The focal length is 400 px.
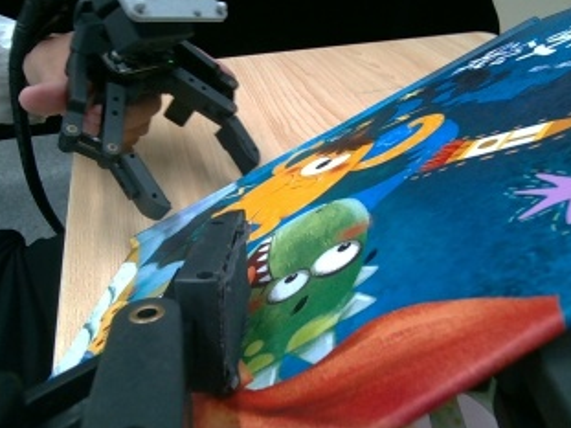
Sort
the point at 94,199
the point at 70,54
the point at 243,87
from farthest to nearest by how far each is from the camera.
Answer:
the point at 243,87
the point at 94,199
the point at 70,54

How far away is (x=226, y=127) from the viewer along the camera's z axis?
29.0 cm

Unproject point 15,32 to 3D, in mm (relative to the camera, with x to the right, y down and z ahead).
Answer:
(-188, -127, 279)

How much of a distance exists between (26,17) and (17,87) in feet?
0.183

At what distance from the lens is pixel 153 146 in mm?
355

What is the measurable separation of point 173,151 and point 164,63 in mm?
99

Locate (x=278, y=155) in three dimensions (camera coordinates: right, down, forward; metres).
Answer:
(-0.006, -0.050, 0.344)

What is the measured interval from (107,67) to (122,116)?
0.104ft

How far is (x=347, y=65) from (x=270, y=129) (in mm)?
198

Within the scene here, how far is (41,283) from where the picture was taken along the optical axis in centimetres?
32.6

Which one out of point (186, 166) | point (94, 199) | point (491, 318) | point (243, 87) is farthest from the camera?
point (243, 87)

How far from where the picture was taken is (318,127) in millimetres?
383

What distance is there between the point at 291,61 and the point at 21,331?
0.412 m

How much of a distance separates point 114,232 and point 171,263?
0.104 meters

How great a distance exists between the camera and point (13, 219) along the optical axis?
4.180 feet

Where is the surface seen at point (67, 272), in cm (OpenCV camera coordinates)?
(-13.2, 3.6, 24.2)

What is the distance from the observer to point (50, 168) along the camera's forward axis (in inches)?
59.51

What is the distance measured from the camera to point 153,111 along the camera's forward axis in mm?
285

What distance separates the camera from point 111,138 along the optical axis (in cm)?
23.0

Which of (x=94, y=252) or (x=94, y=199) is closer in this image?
(x=94, y=252)

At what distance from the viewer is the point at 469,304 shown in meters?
0.065

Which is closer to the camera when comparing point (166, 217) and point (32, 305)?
point (166, 217)
